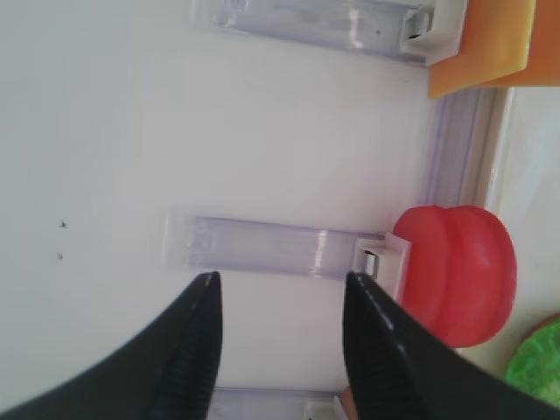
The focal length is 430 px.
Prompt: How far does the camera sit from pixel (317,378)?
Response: 29.8 centimeters.

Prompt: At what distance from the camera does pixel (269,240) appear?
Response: 28.4 centimeters.

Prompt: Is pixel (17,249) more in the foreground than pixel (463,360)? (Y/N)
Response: N.

